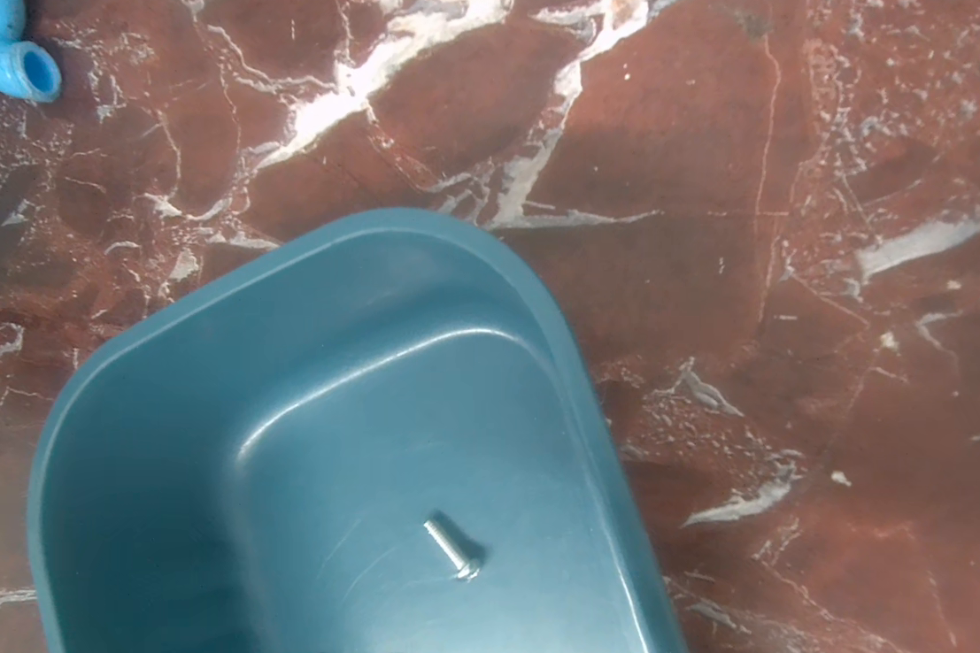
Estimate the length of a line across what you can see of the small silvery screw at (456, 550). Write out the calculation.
Physical span ≈ 2.4 cm
Edges: (434, 515), (473, 577)
Apparent span = √((473 − 434)² + (577 − 515)²) = 73 px
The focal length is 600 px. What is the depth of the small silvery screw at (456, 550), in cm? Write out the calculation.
Depth = focal length × physical span ÷ apparent span = 600 × 2.4 ÷ 73 = 19.7 cm
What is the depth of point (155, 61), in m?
0.244
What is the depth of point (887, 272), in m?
0.177
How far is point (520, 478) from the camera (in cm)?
19.9
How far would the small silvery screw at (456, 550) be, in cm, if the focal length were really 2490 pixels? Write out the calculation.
Depth = focal length × physical span ÷ apparent span = 2490 × 2.4 ÷ 73 = 81.9 cm
